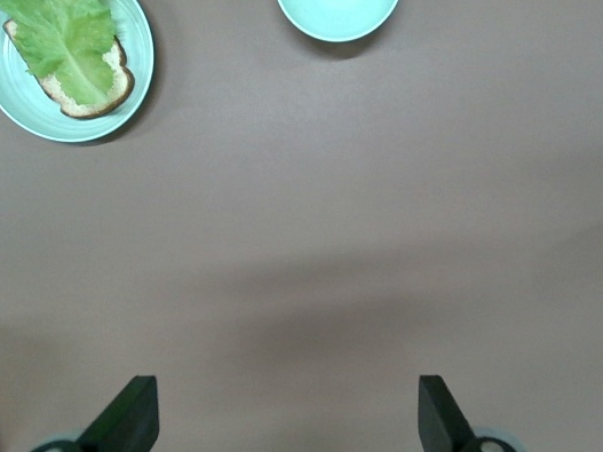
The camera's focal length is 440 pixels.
Prompt: Distance between point <175, 81> and the green plate at <16, 110> please
Response: 7.2 inches

Prompt: What's the z-distance of point <207, 215> from the camera?
Response: 21.2 inches

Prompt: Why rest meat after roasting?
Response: Resting lets the juices settle back into the meat so it stays moist when cut.

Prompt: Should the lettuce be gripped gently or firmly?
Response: Gently

Prompt: What's the distance to the green plate at <16, 110> from the camera position?
Response: 20.1 inches

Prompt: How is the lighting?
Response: Soft, with diffuse shadows

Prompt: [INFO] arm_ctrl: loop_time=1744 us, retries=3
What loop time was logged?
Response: 1744 us

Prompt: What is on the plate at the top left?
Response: It is a slice of bread with a lettuce leaf on top.

